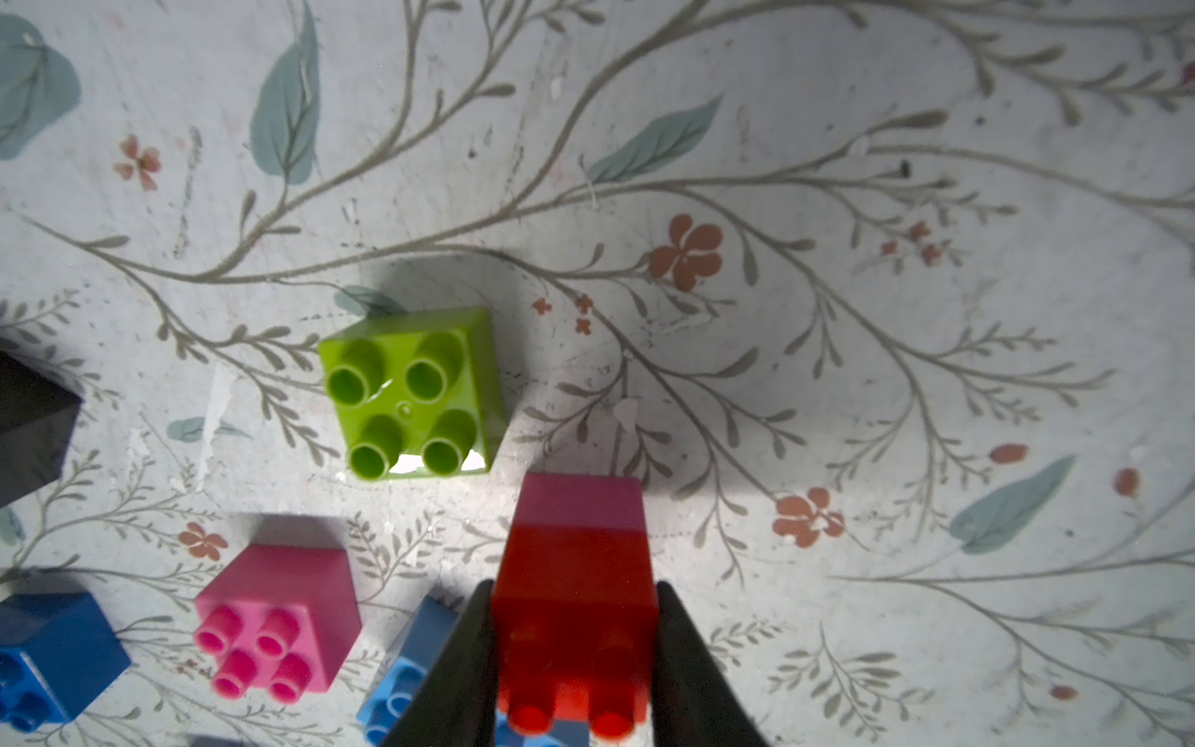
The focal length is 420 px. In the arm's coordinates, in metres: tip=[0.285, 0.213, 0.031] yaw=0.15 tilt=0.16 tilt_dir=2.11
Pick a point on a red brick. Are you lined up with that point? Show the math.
Red brick: pixel (574, 615)
Going straight down, the gripper lands at: (583, 604)
Gap right in the image ≈ 0.000 m
Gap up in the image ≈ 0.011 m (as if seen from straight overhead; perspective puts the point's pixel below the landing spot)
Image right, in the arm's axes = (cos(yaw), sin(yaw)) = (cos(0.15), sin(0.15)) = (0.989, 0.149)
Image up, in the arm's axes = (-sin(yaw), cos(yaw)) = (-0.149, 0.989)
Move = gap right * image right + gap up * image up = 0.000 * (0.989, 0.149) + 0.011 * (-0.149, 0.989) = (-0.002, 0.011) m
New position = tip + move = (0.285, 0.213) + (-0.002, 0.011) = (0.283, 0.224) m
Distance to move = sqrt((-0.002)^2 + 0.011^2) = 0.011 m
Lined up (within 0.02 m)? 0.011 < 0.02, so yes
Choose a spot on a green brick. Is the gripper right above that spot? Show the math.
Green brick: pixel (411, 396)
Going straight down, the gripper lands at: (583, 604)
Gap right in the image ≈ -0.034 m
Gap up in the image ≈ 0.047 m
Image right, in the arm's axes = (cos(yaw), sin(yaw)) = (cos(0.15), sin(0.15)) = (0.989, 0.149)
Image up, in the arm's axes = (-sin(yaw), cos(yaw)) = (-0.149, 0.989)
Move = gap right * image right + gap up * image up = -0.034 * (0.989, 0.149) + 0.047 * (-0.149, 0.989) = (-0.041, 0.041) m
New position = tip + move = (0.285, 0.213) + (-0.041, 0.041) = (0.244, 0.254) m
Distance to move = sqrt((-0.041)^2 + 0.041^2) = 0.058 m
Lined up (within 0.02 m)? 0.058 >= 0.02, so no
